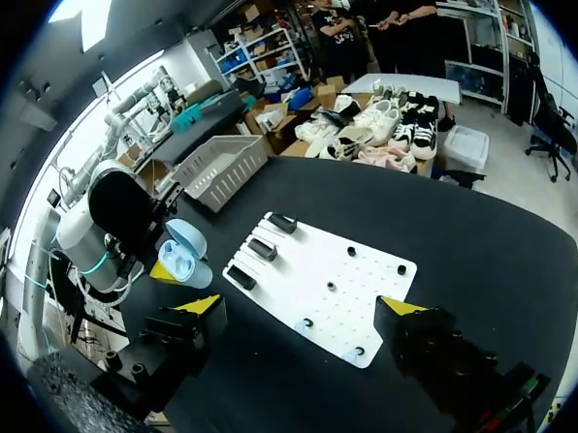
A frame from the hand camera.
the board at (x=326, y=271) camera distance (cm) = 29
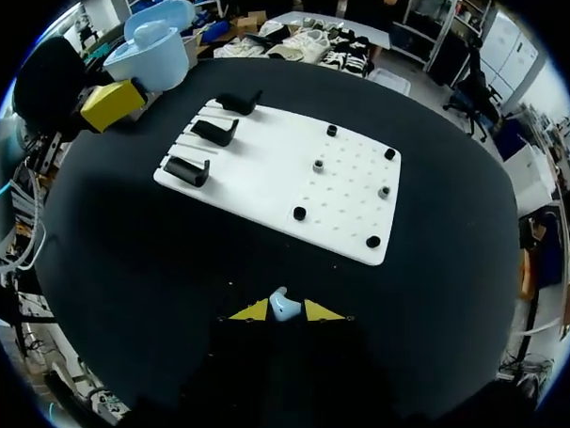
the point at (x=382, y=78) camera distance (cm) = 109
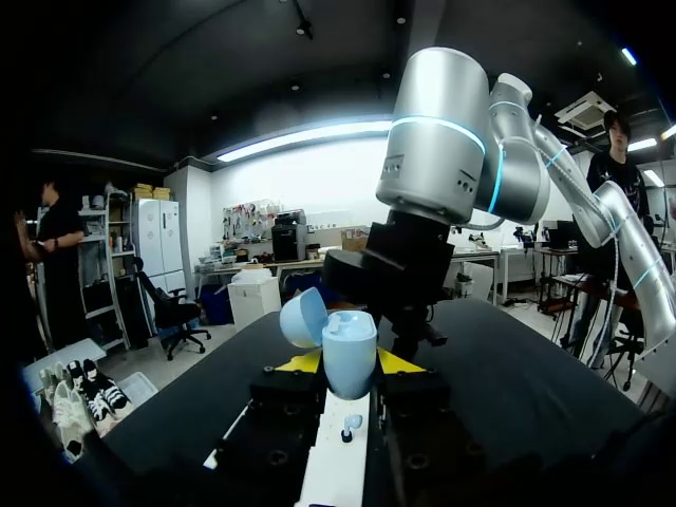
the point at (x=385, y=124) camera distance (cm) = 244
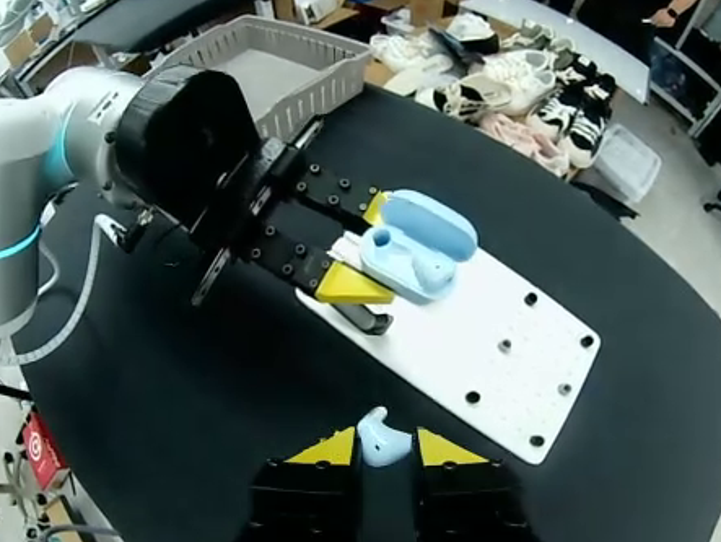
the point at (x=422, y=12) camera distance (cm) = 136
